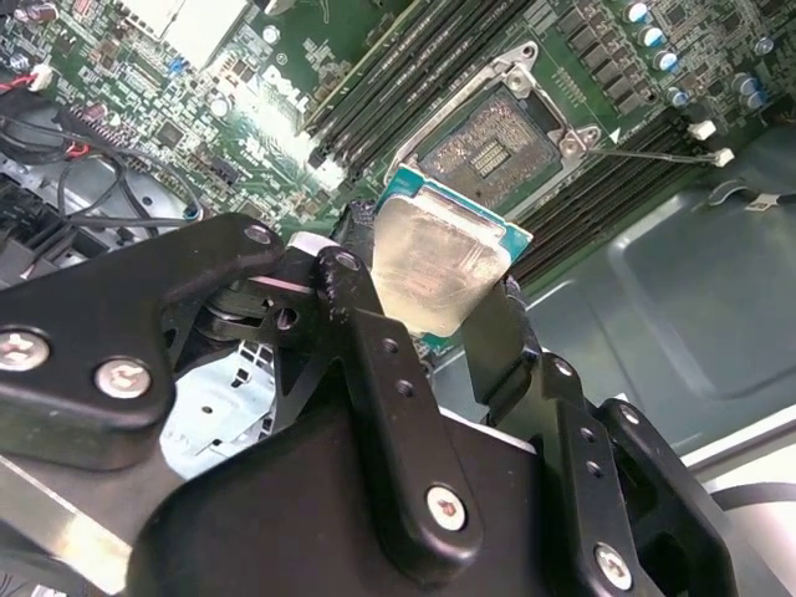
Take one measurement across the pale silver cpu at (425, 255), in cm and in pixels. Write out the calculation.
Real size: about 4.1 cm
Opposite edges: (373, 225), (486, 292)
Apparent size = sqrt((486 - 373)^2 + (292 - 225)^2) = 131 px
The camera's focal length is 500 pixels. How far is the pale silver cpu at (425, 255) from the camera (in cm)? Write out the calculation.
Depth = focal length * real size / apparent size = 500 * 4.1 / 131 = 15.6 cm
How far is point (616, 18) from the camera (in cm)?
22.8
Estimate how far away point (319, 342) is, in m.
0.098
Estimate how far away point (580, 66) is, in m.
0.240
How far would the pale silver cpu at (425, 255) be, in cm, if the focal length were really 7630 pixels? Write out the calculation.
Depth = focal length * real size / apparent size = 7630 * 4.1 / 131 = 238.8 cm
